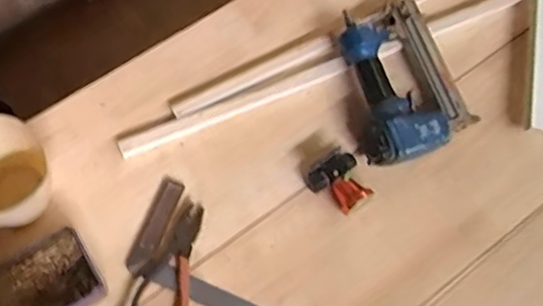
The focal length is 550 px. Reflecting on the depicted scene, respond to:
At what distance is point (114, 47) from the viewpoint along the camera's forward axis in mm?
1435

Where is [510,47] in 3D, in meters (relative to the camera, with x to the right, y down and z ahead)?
(0.371, -0.168, 0.927)

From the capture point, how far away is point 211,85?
0.805m

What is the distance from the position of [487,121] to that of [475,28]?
170 mm

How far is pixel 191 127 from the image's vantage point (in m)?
0.775

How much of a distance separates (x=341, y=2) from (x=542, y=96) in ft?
1.073

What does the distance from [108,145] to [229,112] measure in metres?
0.177

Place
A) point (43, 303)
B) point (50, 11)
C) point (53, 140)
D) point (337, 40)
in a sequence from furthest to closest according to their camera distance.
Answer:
point (50, 11), point (337, 40), point (53, 140), point (43, 303)

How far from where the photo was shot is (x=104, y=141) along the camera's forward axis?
75.7 cm

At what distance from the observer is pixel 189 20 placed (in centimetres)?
143.6

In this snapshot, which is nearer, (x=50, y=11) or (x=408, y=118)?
(x=408, y=118)

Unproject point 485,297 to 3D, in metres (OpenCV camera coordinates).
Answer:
(0.273, 0.186, 0.778)

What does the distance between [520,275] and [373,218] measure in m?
0.196

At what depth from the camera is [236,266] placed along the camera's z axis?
0.741 metres

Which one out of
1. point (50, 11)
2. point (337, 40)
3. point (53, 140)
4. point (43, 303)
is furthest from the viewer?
point (50, 11)

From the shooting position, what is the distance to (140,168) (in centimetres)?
75.6

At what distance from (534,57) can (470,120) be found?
18.5 centimetres

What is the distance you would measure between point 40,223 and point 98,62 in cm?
82.8

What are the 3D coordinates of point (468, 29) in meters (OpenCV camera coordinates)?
(0.310, -0.199, 0.930)

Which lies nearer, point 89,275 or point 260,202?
point 89,275

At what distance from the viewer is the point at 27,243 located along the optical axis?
27.41 inches

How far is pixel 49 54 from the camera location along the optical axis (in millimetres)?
1439

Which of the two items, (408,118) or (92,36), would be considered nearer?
(408,118)
